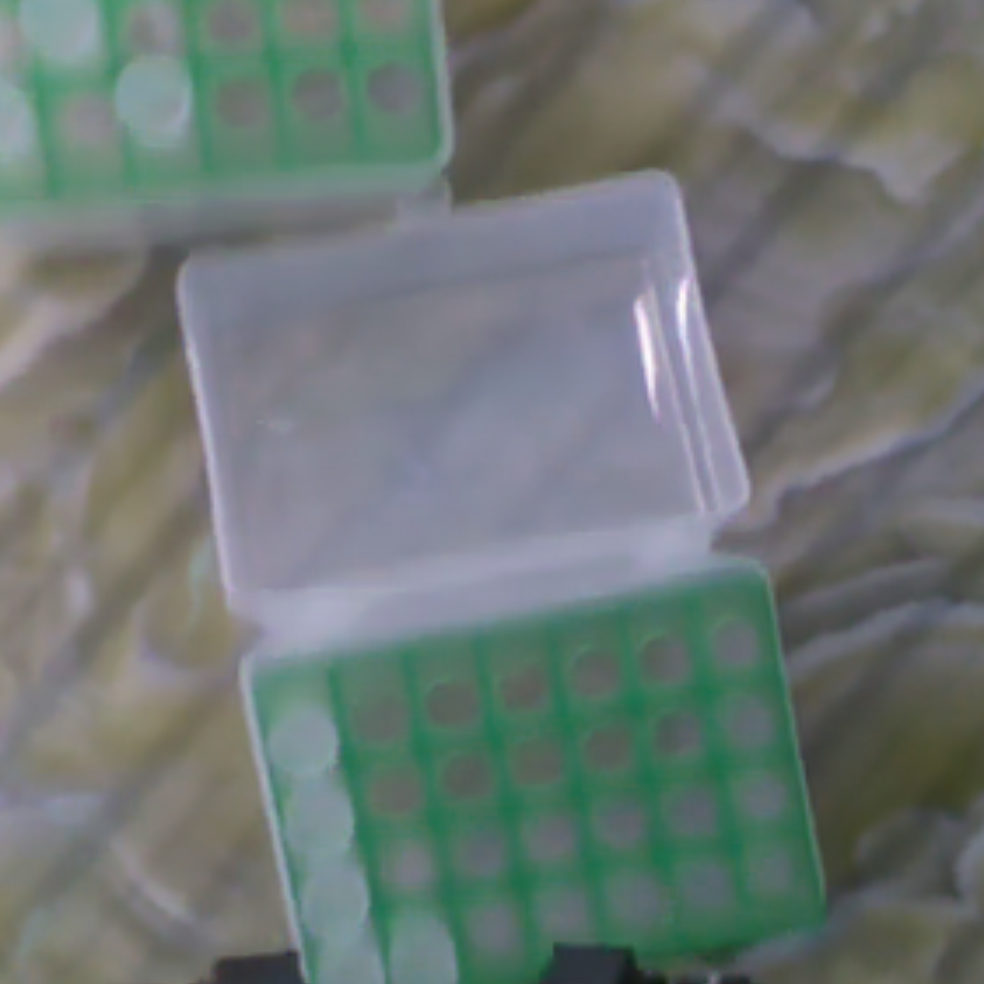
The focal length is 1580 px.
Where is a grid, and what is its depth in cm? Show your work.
Pixel: (537, 782)
Endpoints: (283, 846), (795, 746)
Apparent span = sqrt((795 - 283)^2 + (846 - 746)^2) = 522 px
Actual span ≈ 12.0 cm
Depth = focal length * actual span / apparent span = 1580 * 12.0 / 522 = 36.3 cm
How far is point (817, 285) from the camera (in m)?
0.490
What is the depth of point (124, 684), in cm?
49.0
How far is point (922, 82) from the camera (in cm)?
48.6
